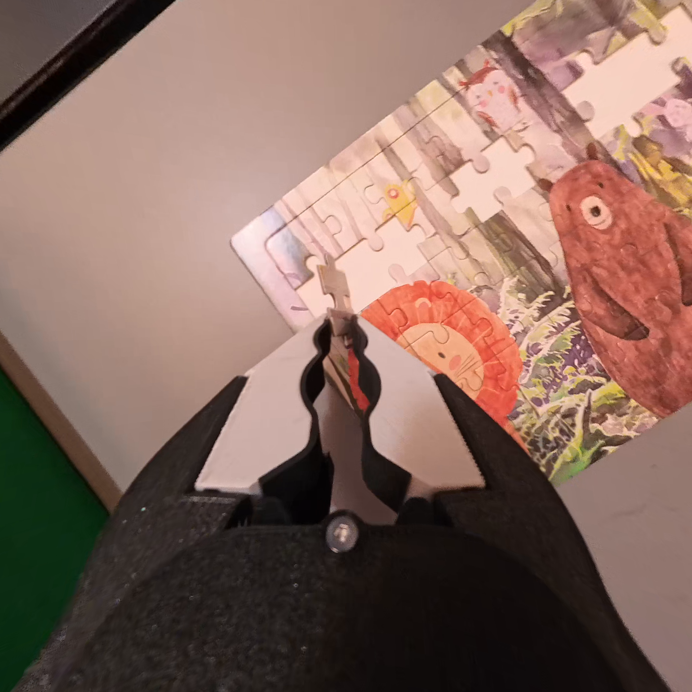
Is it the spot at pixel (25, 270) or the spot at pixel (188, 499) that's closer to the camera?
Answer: the spot at pixel (188, 499)
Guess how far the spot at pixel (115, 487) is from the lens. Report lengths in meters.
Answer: 0.174 metres
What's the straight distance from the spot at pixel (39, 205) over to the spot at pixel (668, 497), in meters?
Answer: 0.386 metres
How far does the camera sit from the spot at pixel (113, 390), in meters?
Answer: 0.171 metres
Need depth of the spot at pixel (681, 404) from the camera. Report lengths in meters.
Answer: 0.153 metres
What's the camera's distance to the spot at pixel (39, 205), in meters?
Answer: 0.168 metres
